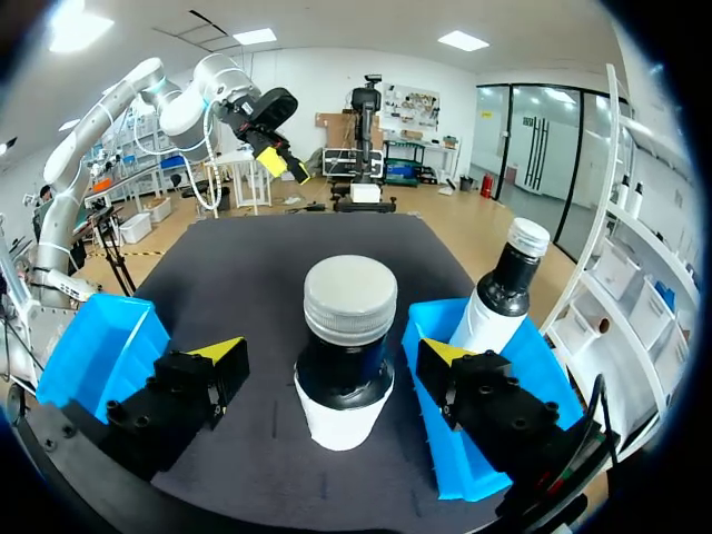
### How wide does the hand have to open to take the cap at column 349, row 289?
37 millimeters

### Depth reading at the bottle at column 497, row 306?
174 millimeters

### How far is the cap at column 349, row 289 from me, looking through this camera?
92 millimeters

